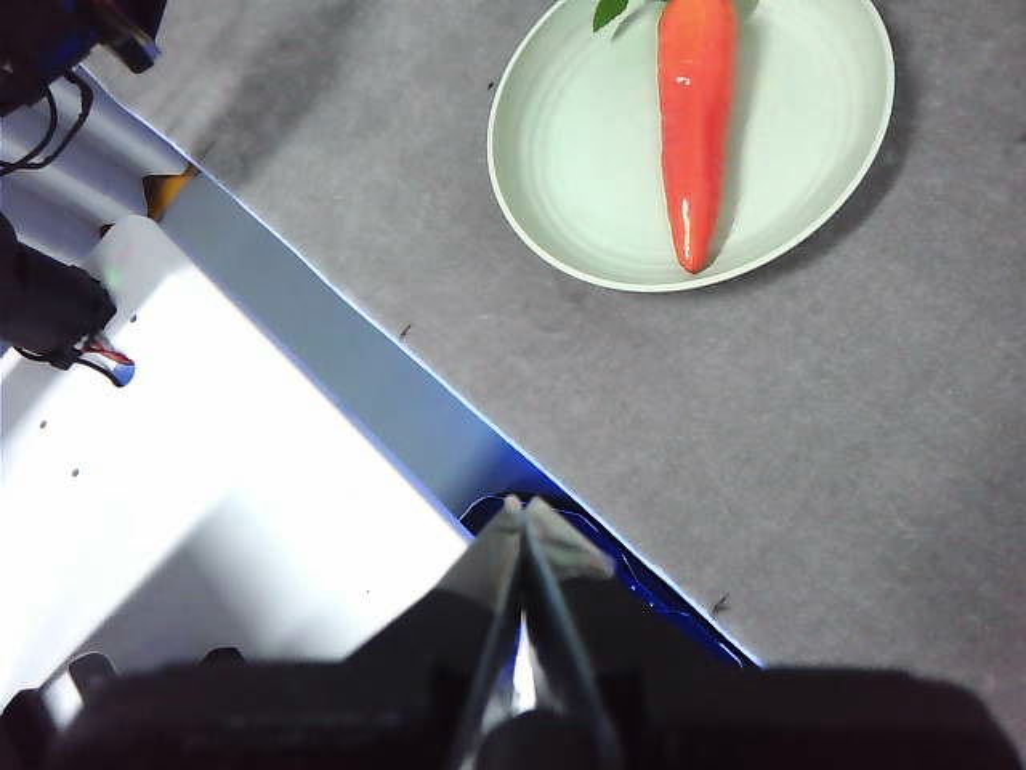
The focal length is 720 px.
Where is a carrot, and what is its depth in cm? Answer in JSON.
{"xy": [694, 114], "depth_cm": 34.6}
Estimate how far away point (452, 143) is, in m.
0.434
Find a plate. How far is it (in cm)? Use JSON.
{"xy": [802, 145], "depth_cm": 35.5}
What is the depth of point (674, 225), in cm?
34.7
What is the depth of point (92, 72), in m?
0.579
